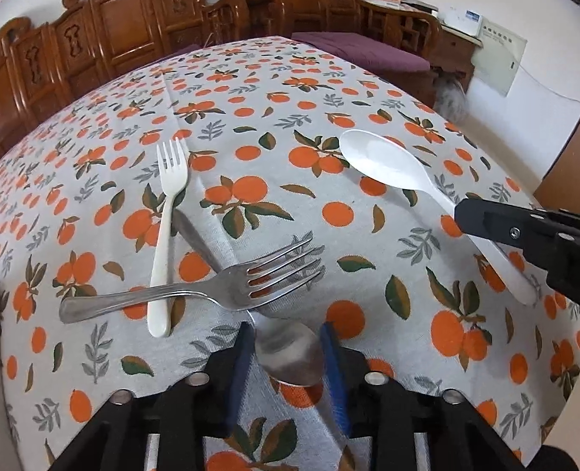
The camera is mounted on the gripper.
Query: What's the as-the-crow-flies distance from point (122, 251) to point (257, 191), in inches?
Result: 4.1
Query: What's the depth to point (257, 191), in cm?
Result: 18.4
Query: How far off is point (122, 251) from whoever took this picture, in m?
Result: 0.154
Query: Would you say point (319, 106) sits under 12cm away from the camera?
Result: Nope.
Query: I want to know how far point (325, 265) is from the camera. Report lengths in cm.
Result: 14.9
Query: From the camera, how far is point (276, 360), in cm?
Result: 11.1
